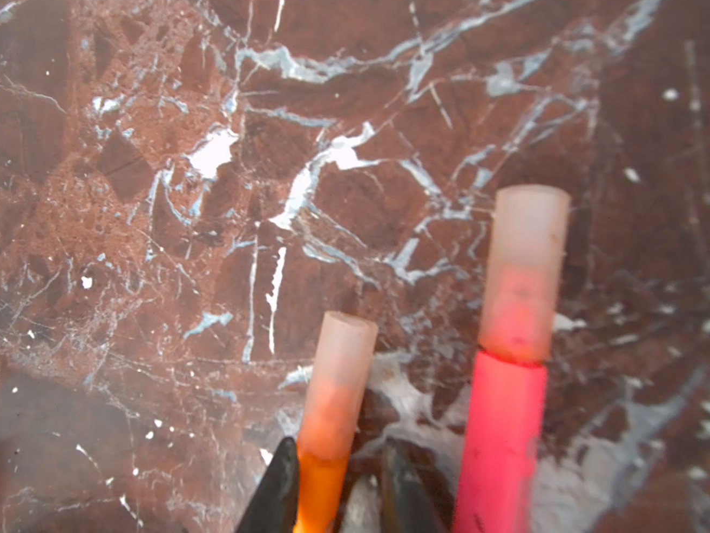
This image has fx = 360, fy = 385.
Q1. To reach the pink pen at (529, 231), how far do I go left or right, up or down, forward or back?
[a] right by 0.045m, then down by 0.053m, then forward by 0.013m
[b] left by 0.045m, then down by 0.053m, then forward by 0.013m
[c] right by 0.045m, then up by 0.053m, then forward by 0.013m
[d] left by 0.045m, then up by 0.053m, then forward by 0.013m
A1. c

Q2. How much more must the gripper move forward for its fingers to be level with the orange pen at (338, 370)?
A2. 0.012m

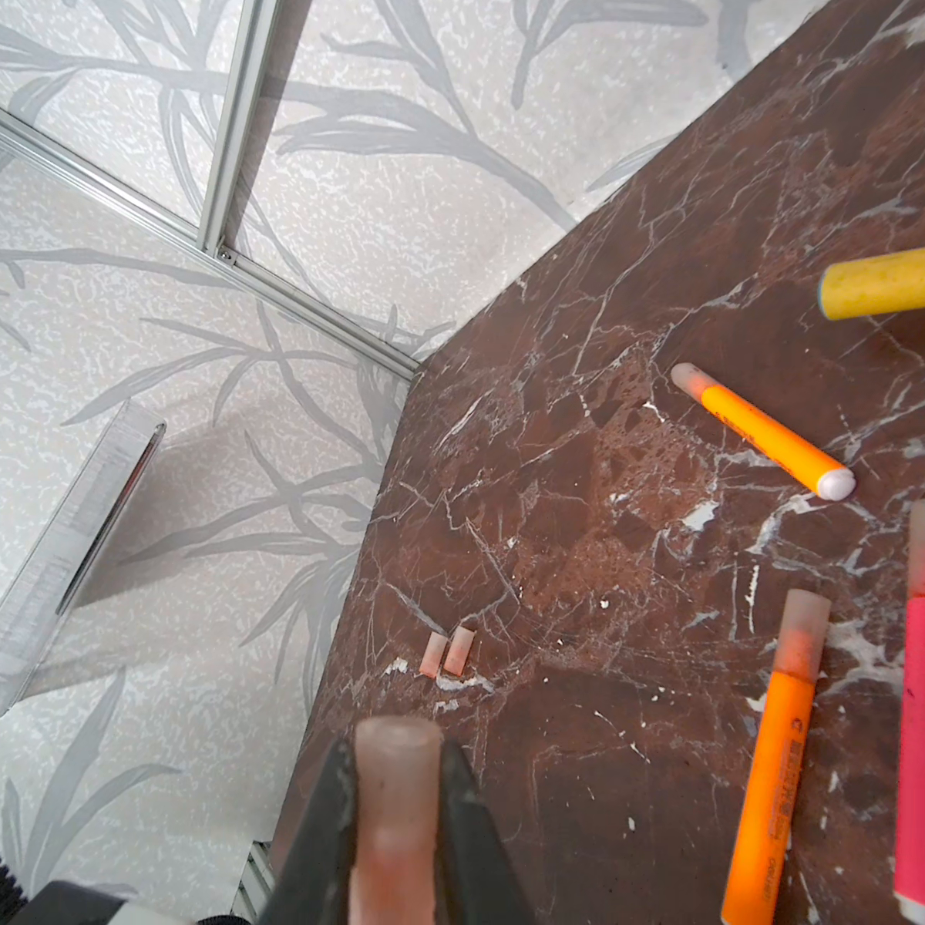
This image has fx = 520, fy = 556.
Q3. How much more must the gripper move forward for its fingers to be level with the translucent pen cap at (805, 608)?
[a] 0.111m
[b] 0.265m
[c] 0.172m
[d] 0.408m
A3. a

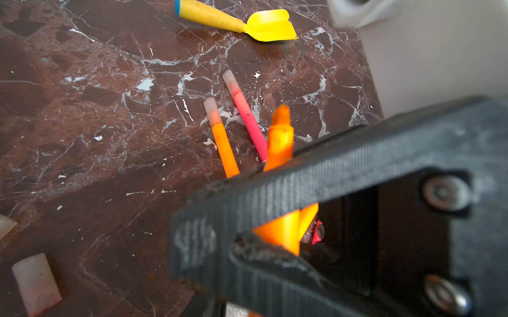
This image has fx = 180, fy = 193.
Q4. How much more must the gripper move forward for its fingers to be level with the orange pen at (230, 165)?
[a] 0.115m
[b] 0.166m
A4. a

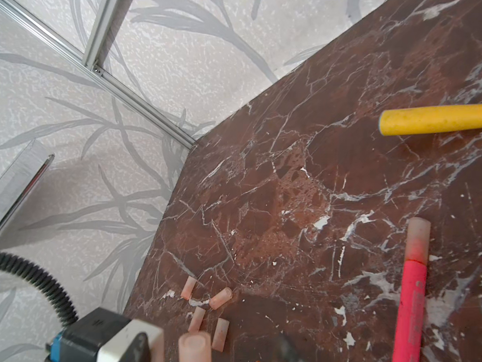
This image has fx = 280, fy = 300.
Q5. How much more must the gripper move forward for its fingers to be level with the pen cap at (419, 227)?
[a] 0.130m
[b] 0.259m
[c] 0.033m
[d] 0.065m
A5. a

